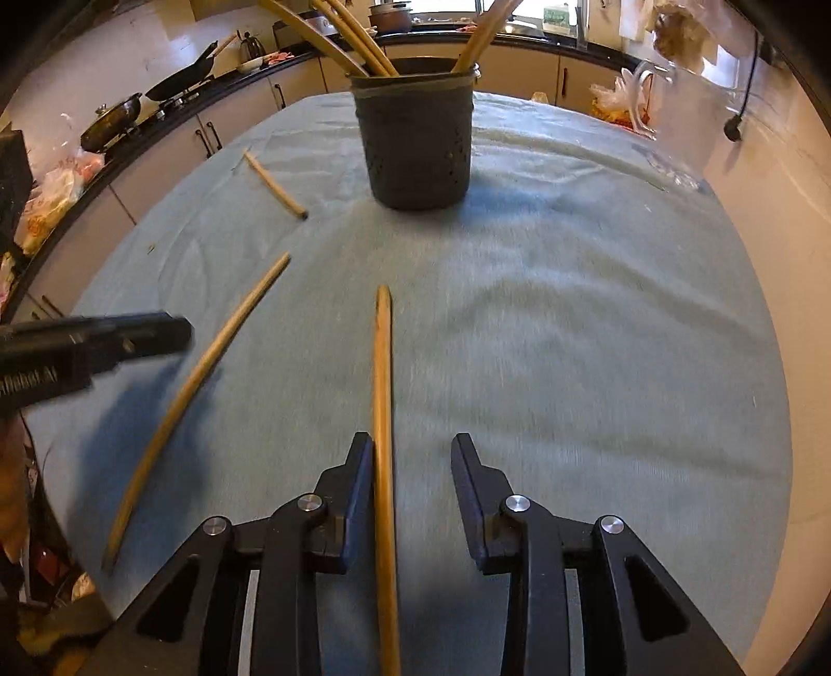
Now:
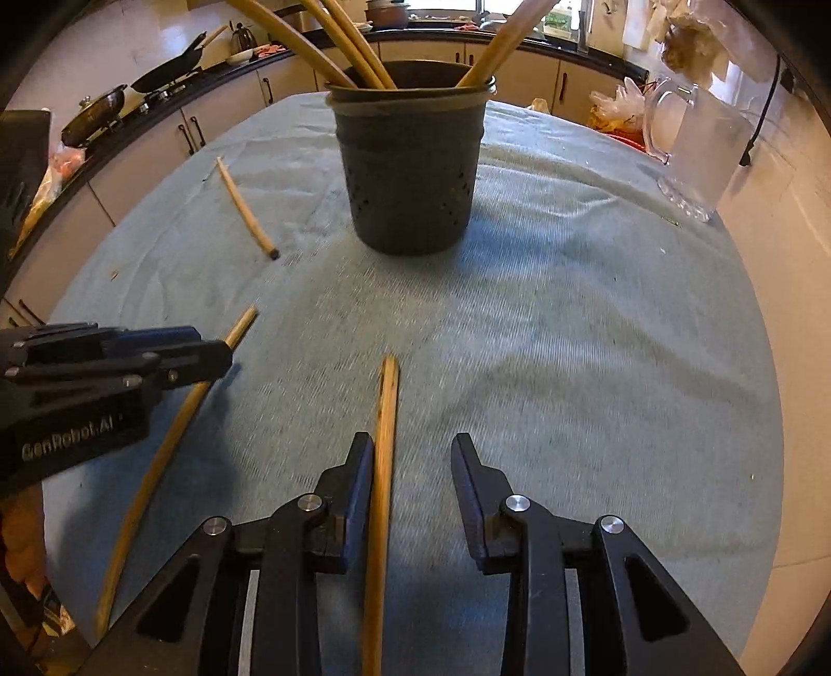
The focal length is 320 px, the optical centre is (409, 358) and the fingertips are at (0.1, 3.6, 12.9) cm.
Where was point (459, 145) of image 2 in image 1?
[454, 118]
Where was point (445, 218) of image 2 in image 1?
[447, 177]
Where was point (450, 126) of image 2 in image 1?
[446, 102]
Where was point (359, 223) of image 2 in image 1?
[376, 187]
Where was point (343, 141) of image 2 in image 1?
[361, 118]
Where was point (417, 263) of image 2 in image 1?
[425, 217]
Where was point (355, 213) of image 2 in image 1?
[373, 179]
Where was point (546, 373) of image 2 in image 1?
[537, 292]
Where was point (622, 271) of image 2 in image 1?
[608, 222]
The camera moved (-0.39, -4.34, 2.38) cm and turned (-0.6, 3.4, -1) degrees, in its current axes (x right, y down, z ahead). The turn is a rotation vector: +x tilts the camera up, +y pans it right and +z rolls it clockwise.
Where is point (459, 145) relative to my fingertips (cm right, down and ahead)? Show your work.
In image 1: (454, 118)
Lens distortion: too large to triangulate
Depth ~ 12.2 cm
Right of the camera ~ 2.3 cm
Down from the camera ~ -9.8 cm
From the fingertips = (right, down, depth) - fingertips = (2.3, -9.8, 12.2) - (0.1, 3.6, 12.9) = (2.2, -13.4, -0.7) cm
Would the fingertips close on that exact spot? no
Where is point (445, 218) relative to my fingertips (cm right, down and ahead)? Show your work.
In image 1: (447, 177)
Lens distortion: too large to triangulate
Depth ~ 16.1 cm
Right of the camera ~ 2.0 cm
Down from the camera ~ -7.6 cm
From the fingertips = (right, down, depth) - fingertips = (2.0, -7.6, 16.1) - (0.1, 3.6, 12.9) = (1.9, -11.2, 3.2) cm
Would the fingertips close on that exact spot? no
